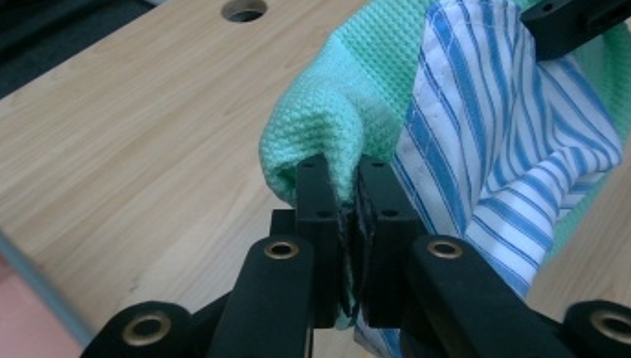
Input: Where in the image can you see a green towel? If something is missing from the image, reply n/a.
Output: <354, 94>
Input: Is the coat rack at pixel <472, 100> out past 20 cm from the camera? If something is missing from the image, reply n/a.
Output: n/a
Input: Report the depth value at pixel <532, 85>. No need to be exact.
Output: 14 cm
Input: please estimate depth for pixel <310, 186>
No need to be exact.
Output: 9 cm
